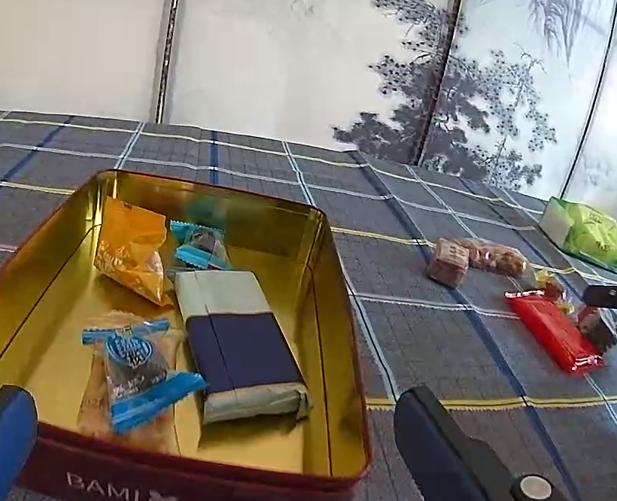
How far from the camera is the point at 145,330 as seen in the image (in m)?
0.195

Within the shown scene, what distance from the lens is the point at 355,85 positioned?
2.657 ft

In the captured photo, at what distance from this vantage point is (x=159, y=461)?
0.137m

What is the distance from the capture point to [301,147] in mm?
682

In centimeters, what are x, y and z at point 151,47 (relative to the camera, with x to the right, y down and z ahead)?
(-25.6, -35.3, 71.0)

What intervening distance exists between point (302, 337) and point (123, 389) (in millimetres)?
144

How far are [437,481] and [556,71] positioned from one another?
107.7 cm

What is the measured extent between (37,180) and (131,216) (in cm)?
18.5

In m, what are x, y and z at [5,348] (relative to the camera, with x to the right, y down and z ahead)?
(-0.160, 0.053, 0.205)

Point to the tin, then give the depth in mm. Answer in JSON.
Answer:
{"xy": [39, 306], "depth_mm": 244}

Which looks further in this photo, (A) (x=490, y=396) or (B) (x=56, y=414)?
(A) (x=490, y=396)

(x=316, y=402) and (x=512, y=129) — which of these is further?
(x=512, y=129)

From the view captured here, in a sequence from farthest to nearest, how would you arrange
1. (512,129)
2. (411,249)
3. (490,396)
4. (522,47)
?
(512,129), (522,47), (411,249), (490,396)

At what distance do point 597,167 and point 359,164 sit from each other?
835 mm

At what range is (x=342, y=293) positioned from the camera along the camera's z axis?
0.853 feet

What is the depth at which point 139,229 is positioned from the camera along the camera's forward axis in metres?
0.276

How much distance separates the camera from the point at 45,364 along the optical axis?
0.212 m

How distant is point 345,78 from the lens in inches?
31.57
